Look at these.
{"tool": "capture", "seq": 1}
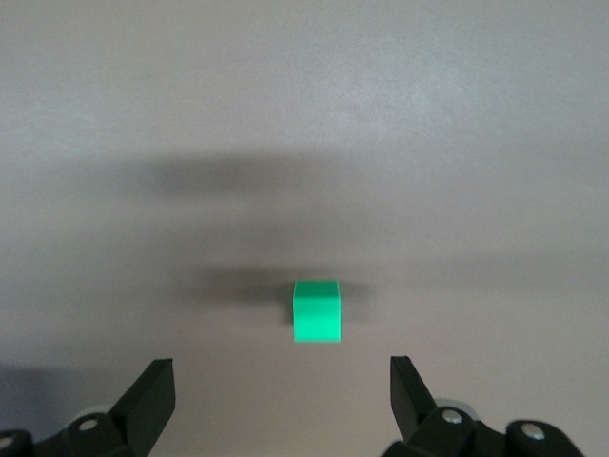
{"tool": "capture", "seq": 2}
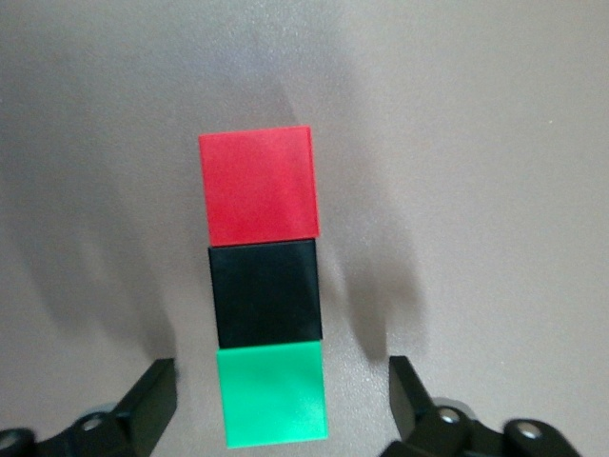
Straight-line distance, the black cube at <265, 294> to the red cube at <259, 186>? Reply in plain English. Going straight from the black cube at <265, 294> to the red cube at <259, 186> covers 3 cm.
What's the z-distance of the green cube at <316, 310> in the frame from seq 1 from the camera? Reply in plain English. Measured from the camera, the green cube at <316, 310> in the frame from seq 1 is 26 cm away.
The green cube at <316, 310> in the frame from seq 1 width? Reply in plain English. For the green cube at <316, 310> in the frame from seq 1, the width is 3 cm.
